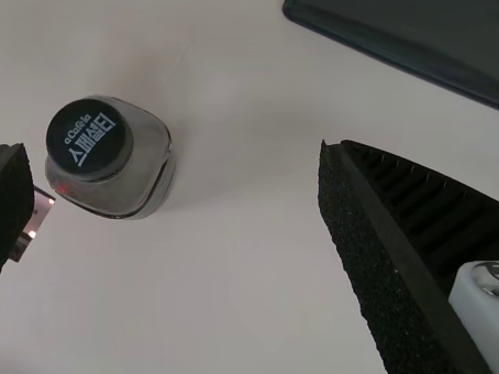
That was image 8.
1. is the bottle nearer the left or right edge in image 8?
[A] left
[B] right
A
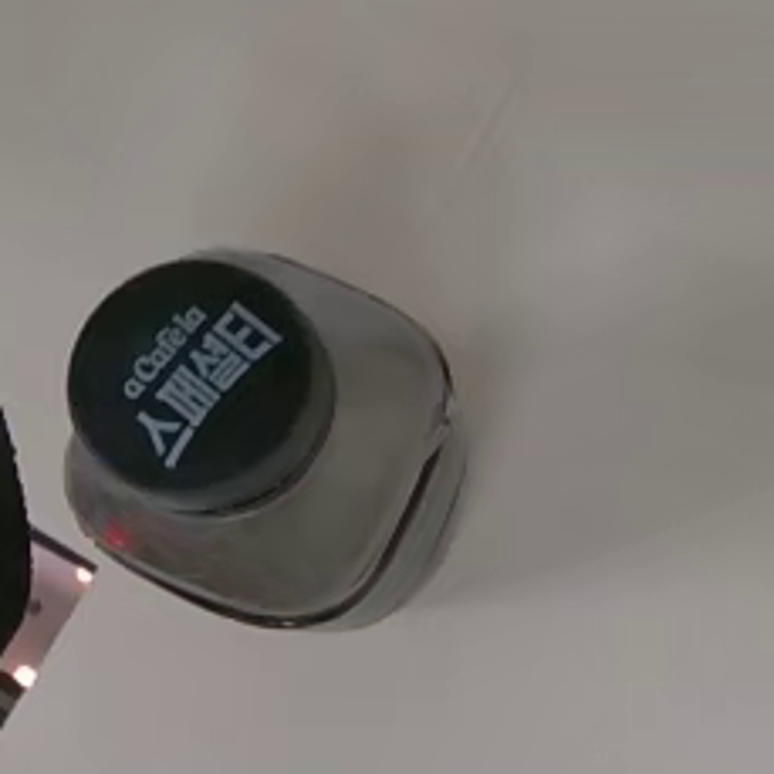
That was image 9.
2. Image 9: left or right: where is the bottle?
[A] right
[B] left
B
